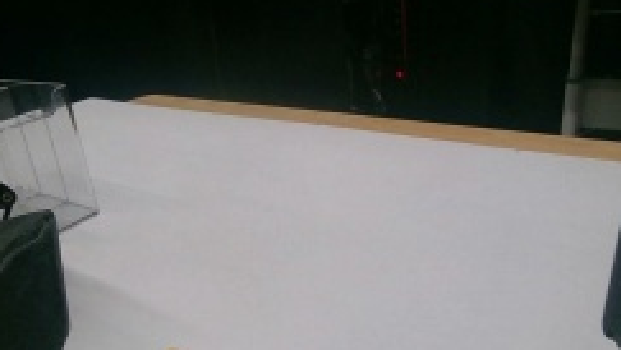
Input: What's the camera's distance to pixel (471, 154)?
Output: about 47 centimeters
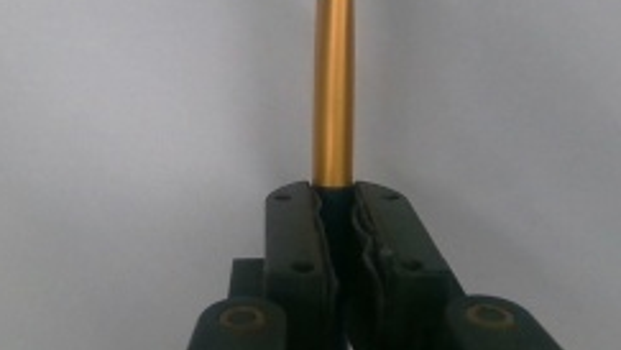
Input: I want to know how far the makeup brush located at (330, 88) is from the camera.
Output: about 8 centimeters
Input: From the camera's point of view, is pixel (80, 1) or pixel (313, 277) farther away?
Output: pixel (80, 1)
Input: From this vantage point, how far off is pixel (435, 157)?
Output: about 13 centimeters
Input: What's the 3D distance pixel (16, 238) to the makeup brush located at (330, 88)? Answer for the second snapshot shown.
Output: about 9 centimeters
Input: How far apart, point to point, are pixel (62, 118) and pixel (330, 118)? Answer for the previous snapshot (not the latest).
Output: about 33 centimeters
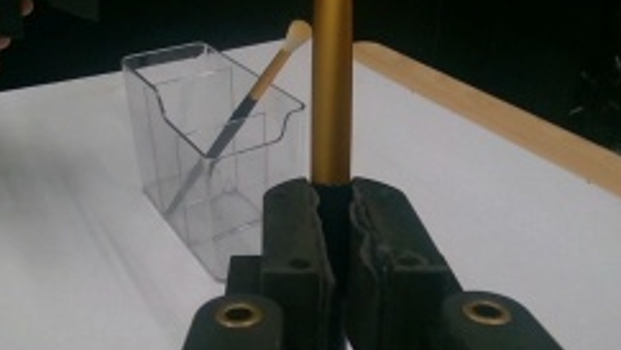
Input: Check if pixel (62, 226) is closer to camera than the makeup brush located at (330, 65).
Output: no
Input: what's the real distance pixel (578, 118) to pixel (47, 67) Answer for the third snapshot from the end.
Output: about 150 centimeters
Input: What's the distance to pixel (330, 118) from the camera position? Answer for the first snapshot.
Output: about 65 centimeters
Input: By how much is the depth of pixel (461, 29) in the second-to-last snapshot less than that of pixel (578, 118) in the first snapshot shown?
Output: 155 centimeters
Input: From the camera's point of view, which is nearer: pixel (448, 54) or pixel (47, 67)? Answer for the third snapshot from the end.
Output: pixel (47, 67)
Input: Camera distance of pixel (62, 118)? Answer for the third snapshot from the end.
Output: about 39 centimeters
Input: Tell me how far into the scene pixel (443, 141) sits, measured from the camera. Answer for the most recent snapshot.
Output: about 50 centimeters
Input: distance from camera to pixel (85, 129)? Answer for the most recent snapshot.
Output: about 48 centimeters
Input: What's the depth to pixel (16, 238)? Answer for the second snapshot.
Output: about 13 centimeters
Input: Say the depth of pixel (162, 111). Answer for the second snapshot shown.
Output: about 13 centimeters
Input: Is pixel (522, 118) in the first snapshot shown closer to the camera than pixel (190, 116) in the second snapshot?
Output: no
